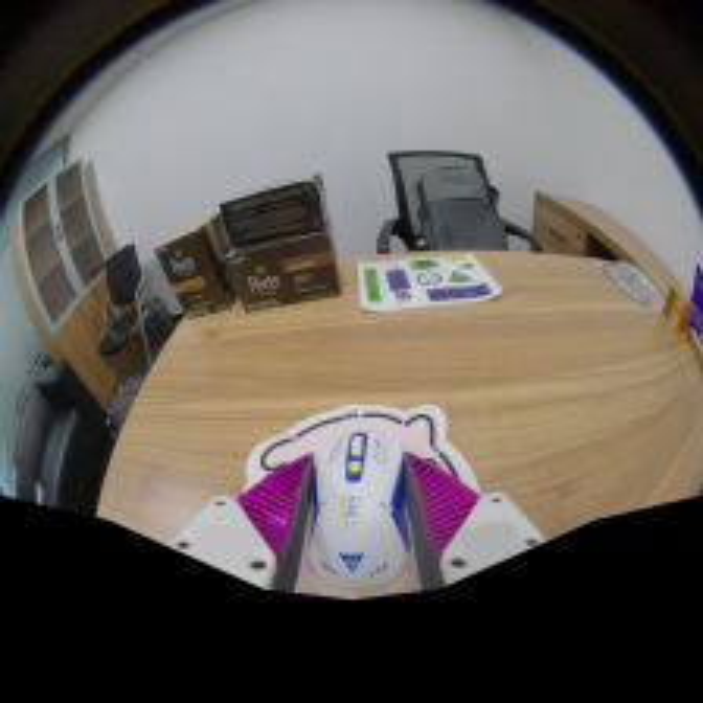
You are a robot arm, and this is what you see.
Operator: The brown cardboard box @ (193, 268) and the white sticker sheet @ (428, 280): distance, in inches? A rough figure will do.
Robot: 14 inches
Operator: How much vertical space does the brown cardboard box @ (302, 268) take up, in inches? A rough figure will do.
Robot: 4 inches
